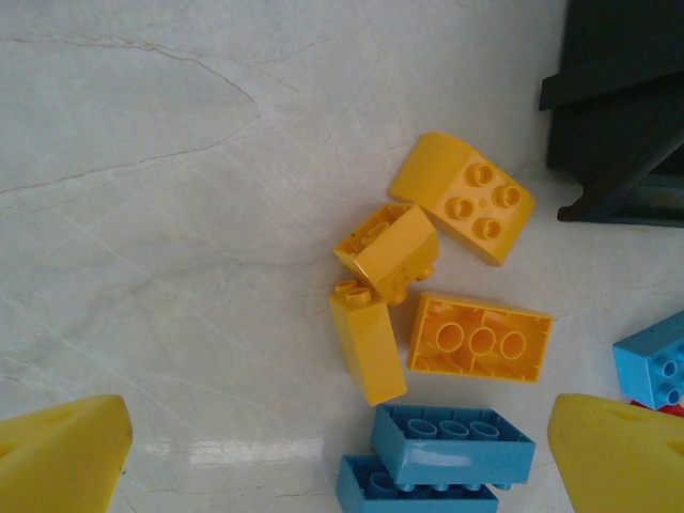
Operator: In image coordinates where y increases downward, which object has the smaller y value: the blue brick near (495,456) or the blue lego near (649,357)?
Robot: The blue lego.
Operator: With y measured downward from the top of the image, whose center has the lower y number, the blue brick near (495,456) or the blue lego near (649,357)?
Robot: The blue lego.
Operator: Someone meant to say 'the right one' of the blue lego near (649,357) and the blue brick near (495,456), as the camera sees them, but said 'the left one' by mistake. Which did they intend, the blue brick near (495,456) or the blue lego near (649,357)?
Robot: The blue lego.
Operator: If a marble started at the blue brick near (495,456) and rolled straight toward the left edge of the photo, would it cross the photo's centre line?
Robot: Yes.
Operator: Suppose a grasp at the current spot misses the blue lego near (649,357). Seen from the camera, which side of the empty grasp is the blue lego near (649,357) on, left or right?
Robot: Right.
